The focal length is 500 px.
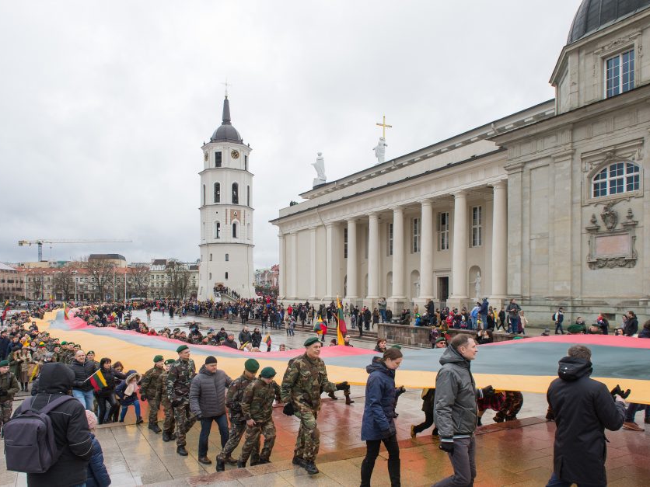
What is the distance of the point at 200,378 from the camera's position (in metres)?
7.40

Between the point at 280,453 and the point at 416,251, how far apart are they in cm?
3415

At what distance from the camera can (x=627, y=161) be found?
2067cm

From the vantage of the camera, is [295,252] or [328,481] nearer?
[328,481]

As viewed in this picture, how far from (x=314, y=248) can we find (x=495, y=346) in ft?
133

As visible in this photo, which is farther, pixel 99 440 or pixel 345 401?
pixel 345 401

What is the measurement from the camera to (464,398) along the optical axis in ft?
15.6

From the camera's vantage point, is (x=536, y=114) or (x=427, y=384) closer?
(x=427, y=384)

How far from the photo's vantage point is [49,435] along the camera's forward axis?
145 inches

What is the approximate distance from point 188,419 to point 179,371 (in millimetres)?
812

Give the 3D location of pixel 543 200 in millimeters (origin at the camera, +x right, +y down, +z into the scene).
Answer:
(10283, -2017, 23573)

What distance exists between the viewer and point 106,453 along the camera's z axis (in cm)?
818

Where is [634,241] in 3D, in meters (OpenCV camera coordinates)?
(12.47, -0.09, 20.24)

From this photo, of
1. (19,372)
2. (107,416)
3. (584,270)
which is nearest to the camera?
(107,416)

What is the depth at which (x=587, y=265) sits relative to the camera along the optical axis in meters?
21.7

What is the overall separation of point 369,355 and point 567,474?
5.93 metres

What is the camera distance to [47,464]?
11.9ft

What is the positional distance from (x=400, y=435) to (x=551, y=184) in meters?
18.0

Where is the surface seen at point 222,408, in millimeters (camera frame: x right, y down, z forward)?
(-1556, 2519, 7517)

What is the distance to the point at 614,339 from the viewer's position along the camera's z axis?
8.71m

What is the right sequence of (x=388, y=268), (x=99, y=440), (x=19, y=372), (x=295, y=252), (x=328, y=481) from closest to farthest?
(x=328, y=481), (x=99, y=440), (x=19, y=372), (x=388, y=268), (x=295, y=252)

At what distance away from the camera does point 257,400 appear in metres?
6.72

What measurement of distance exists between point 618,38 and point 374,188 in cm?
2099
